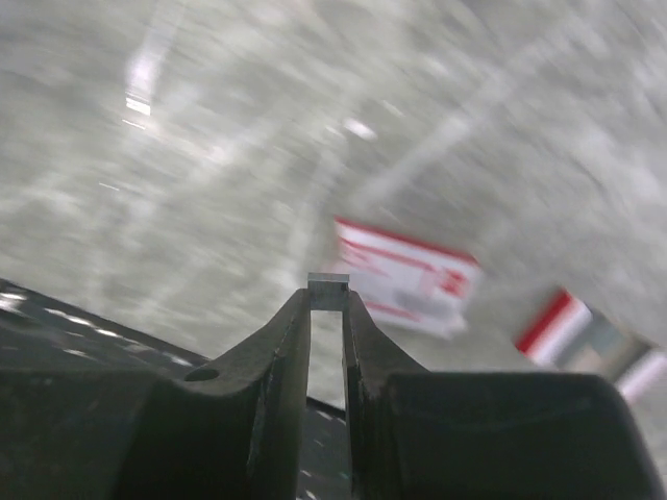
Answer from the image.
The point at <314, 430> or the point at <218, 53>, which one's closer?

The point at <218, 53>.

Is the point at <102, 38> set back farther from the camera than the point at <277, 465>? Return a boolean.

True

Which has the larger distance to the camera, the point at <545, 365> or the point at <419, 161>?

The point at <545, 365>.

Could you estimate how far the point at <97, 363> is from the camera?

8.0 inches.

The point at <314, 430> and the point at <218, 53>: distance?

7.5 inches.

